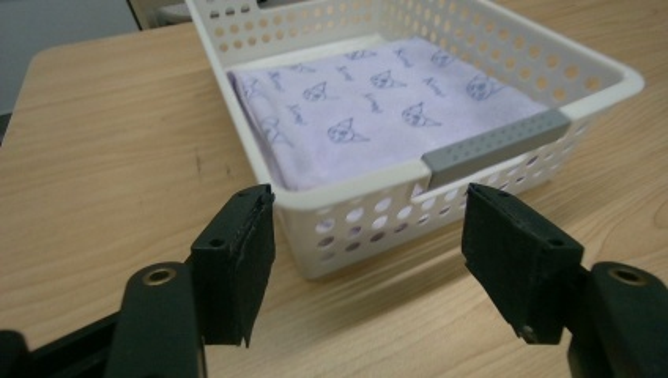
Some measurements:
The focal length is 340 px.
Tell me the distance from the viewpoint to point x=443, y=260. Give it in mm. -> 203 mm
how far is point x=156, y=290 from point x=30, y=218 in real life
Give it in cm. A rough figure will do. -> 25 cm
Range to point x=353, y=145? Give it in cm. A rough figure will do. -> 23 cm
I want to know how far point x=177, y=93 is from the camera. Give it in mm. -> 334 mm
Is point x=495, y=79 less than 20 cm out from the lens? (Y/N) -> N
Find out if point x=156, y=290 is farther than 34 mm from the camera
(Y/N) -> Y
